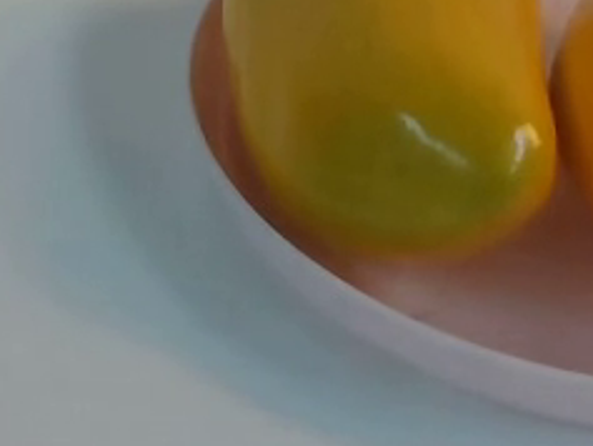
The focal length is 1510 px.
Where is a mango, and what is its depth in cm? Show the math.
Pixel: (384, 8)
Edge pixels: (230, 65), (538, 27)
Apparent size = sqrt((538 - 230)^2 + (65 - 27)^2) = 310 px
Physical size ≈ 6.1 cm
Distance from the camera = focal length * physical size / apparent size = 1510 * 6.1 / 310 = 29.7 cm
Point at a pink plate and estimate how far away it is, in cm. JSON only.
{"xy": [549, 326], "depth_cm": 29.4}
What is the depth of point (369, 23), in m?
0.28
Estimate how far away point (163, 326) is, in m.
0.30
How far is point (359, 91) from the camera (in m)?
0.28
